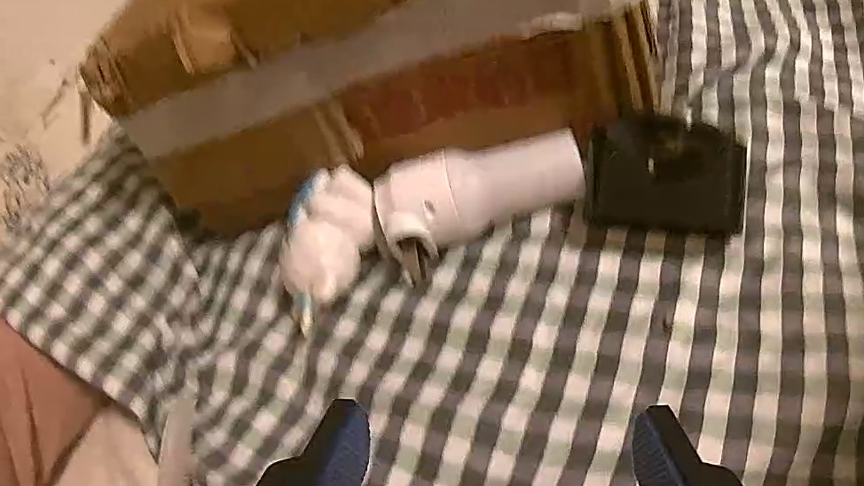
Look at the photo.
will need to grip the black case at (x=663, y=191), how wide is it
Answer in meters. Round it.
0.05 m
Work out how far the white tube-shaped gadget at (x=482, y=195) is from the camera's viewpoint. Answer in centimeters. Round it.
25 cm
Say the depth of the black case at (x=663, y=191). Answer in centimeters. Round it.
23 cm
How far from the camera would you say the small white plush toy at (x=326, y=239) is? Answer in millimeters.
242 mm
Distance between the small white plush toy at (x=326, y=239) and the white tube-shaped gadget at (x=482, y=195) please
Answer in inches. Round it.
3 in
